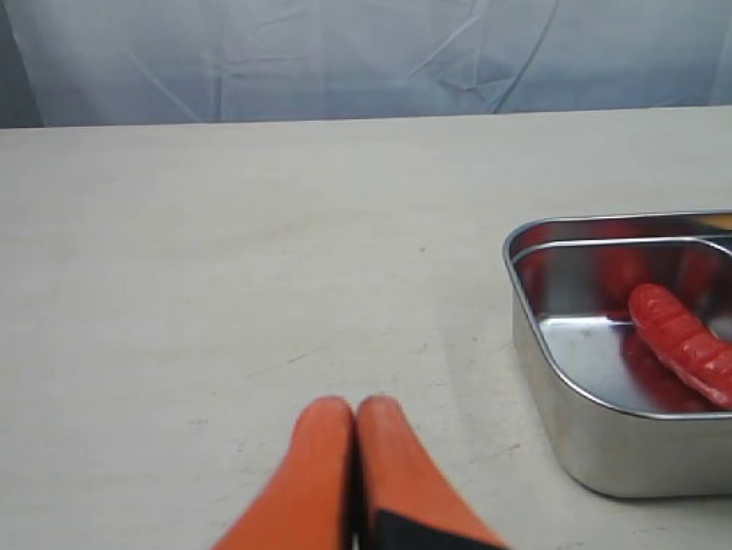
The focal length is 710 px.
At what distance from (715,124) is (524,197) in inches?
9.11

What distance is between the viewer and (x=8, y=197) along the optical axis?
1.818ft

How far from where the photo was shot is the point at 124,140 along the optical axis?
0.641 m

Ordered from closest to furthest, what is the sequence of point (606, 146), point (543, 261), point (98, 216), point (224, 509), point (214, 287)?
point (224, 509) → point (543, 261) → point (214, 287) → point (98, 216) → point (606, 146)

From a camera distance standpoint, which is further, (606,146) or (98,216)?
(606,146)

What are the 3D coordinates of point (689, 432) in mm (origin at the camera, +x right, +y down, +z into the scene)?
(122, 60, 279)

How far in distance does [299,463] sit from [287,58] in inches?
26.20

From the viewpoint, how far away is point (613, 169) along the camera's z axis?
58.3cm

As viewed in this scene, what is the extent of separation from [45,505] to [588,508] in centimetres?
23.7

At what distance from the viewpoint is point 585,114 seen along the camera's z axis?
676 mm

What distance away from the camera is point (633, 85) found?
0.736 m

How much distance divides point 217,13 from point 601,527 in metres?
0.573

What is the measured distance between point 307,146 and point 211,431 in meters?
0.336

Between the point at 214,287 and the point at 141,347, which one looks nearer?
the point at 141,347

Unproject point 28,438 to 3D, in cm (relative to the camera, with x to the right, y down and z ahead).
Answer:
(-16.5, 8.0, 34.9)

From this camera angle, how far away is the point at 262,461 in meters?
0.336

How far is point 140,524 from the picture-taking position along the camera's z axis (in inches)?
12.15

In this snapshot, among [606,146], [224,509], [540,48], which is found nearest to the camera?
[224,509]

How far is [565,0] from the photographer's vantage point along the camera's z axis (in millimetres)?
685

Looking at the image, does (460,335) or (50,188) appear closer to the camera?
(460,335)

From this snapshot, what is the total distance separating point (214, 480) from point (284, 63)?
49.2 centimetres

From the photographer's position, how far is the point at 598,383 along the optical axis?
0.380 m

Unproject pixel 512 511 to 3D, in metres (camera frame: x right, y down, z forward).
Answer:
(0.063, 0.102, 0.315)
